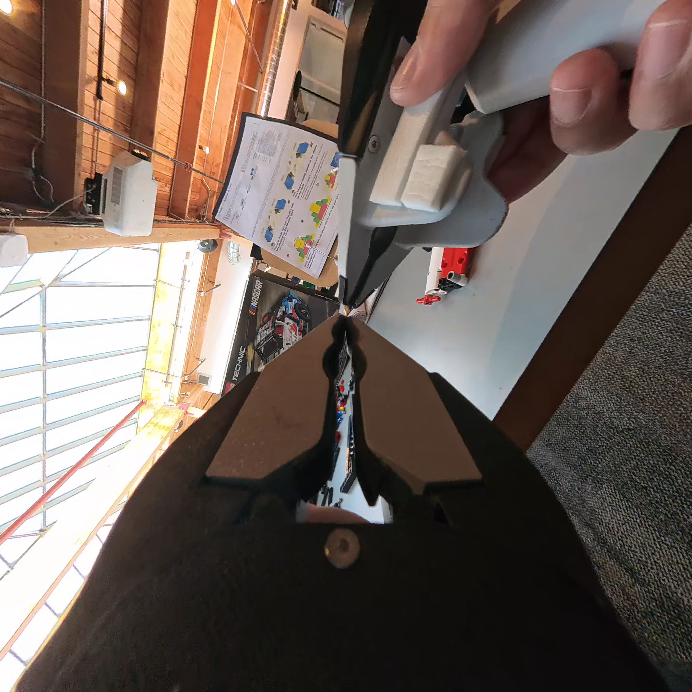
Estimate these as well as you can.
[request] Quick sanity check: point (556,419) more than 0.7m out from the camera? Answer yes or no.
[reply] Yes.
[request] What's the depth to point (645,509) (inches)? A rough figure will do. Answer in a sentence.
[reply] Relative to the camera, point (645,509) sits at a depth of 24in.
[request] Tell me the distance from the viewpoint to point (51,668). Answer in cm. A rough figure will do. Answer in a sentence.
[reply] The depth of point (51,668) is 4cm.
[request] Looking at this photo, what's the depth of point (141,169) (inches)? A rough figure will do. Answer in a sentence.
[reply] Point (141,169) has a depth from the camera of 108in.
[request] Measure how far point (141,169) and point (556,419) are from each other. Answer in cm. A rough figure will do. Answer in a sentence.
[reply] Between point (141,169) and point (556,419), the distance is 369cm.
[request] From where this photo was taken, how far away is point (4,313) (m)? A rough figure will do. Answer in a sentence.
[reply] Along the camera's viewing axis, point (4,313) is 4.52m out.
